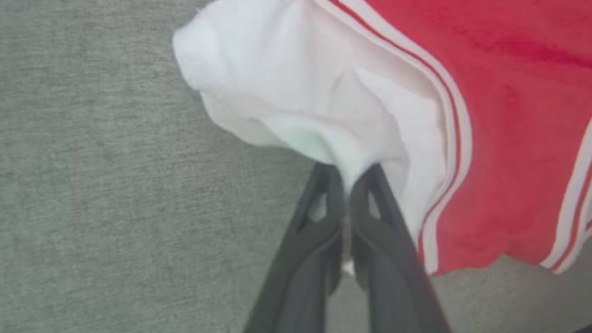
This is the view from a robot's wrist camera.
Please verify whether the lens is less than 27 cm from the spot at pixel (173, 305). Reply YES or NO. YES
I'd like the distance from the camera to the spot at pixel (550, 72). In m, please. 0.184 m
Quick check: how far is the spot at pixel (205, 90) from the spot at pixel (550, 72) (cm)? 15.7 cm
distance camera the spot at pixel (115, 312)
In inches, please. 6.6 in
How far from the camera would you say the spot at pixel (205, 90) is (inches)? 6.2 in
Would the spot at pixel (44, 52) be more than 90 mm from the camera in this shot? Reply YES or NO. YES
